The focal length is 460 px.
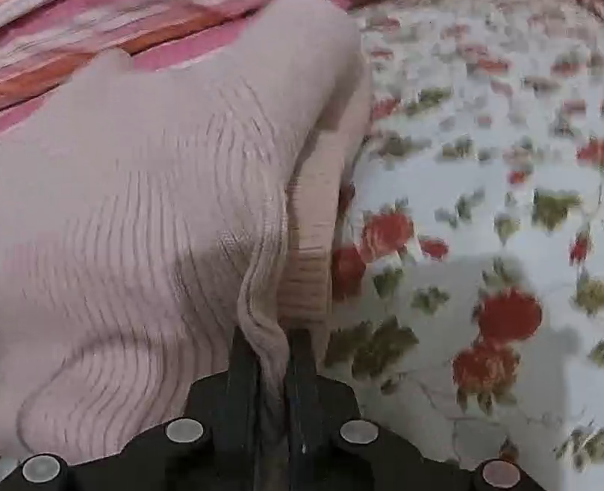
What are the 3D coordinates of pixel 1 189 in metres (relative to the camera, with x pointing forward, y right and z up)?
(0.163, -0.126, 0.023)

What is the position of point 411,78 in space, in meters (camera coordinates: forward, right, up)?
(0.258, 0.066, 0.099)

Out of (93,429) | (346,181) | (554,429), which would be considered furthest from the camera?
(346,181)

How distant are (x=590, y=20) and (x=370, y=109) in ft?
0.812

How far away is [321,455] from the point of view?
77mm

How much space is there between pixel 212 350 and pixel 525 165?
5.05 inches

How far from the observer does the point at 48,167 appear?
0.162m

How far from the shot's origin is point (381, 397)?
123mm

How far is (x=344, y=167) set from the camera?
18.3cm

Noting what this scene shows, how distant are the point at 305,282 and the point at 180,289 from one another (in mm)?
38

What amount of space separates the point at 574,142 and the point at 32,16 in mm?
626

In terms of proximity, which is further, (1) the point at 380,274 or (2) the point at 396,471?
(1) the point at 380,274

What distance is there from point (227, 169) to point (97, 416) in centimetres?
8.7

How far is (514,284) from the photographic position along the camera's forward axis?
0.127 metres

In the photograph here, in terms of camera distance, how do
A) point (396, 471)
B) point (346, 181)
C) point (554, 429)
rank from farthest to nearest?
1. point (346, 181)
2. point (554, 429)
3. point (396, 471)

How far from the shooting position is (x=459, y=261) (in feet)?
0.449

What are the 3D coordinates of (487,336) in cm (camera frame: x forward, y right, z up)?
(12.2, 5.3, -2.6)

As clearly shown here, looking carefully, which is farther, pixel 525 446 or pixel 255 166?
pixel 255 166

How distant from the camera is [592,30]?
0.269 m

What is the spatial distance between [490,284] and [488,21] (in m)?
0.295

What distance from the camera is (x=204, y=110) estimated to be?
154mm

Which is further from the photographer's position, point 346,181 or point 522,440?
point 346,181

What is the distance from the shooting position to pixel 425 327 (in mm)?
129
